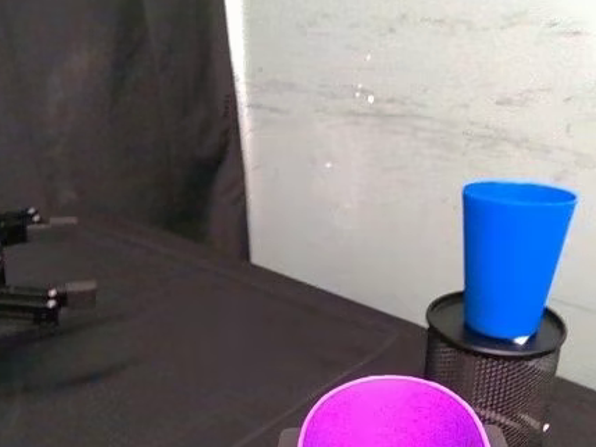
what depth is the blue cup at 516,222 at About 28.5 cm.
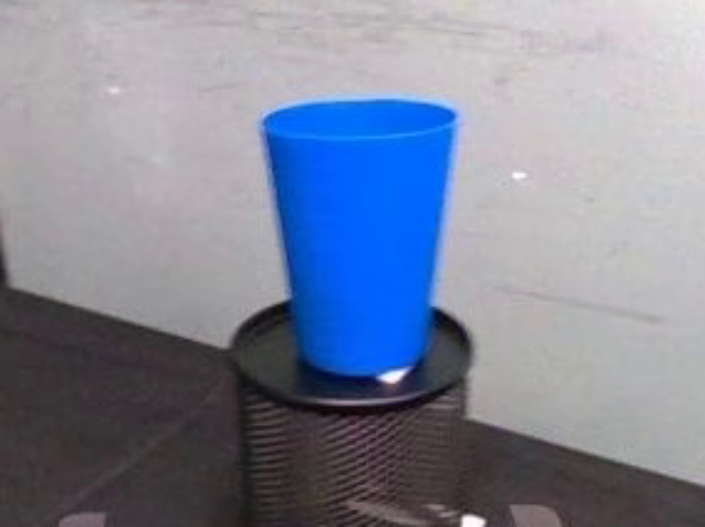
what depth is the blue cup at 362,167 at About 28.9 cm.
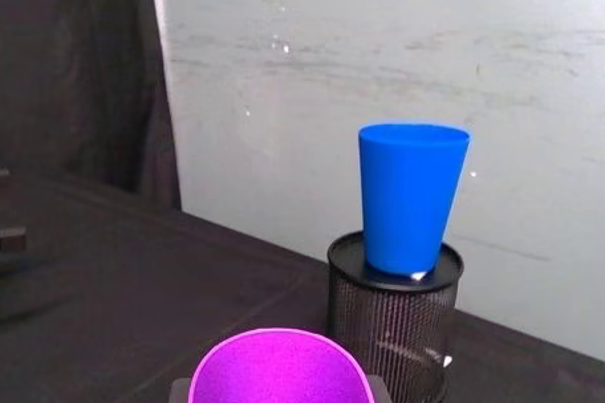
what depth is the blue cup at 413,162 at About 28.2 cm.
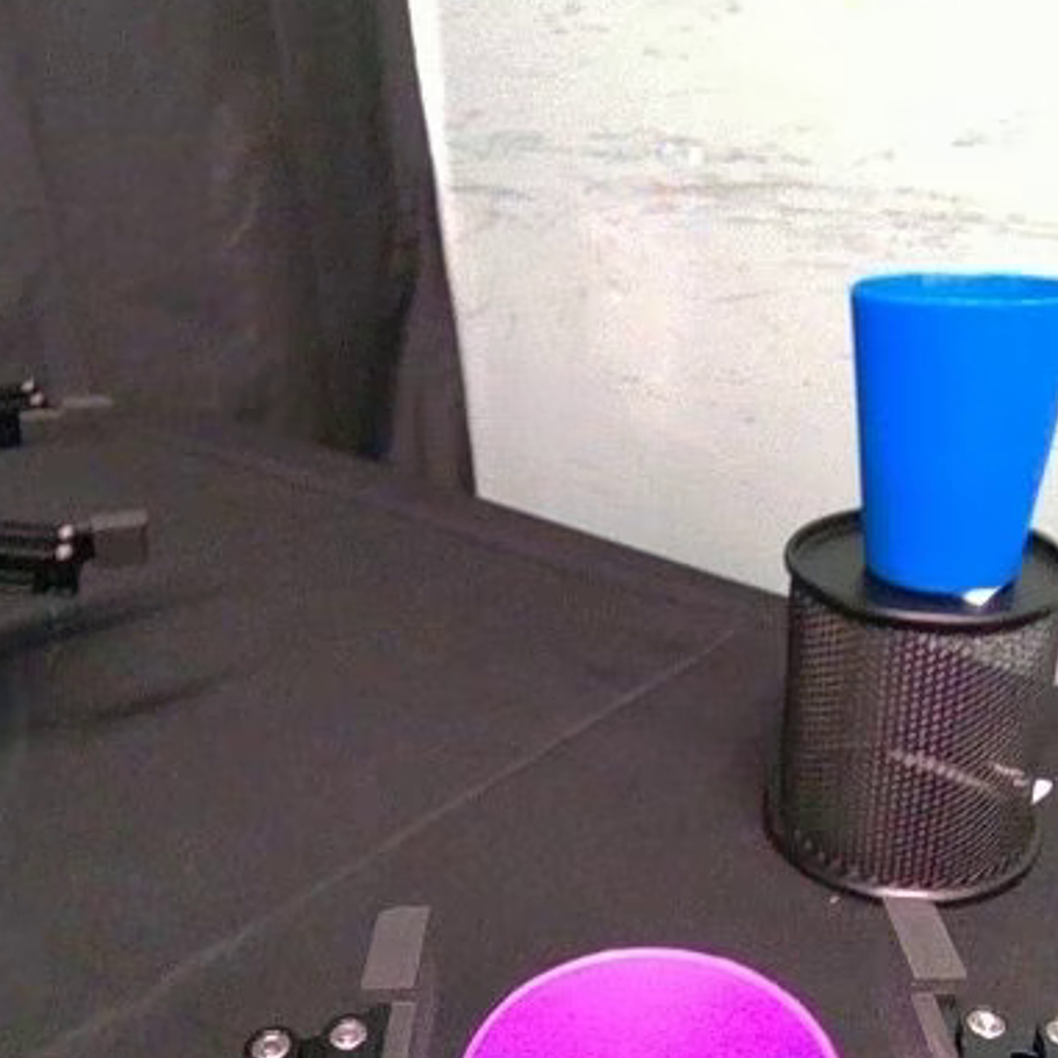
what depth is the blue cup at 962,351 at About 27.5 cm.
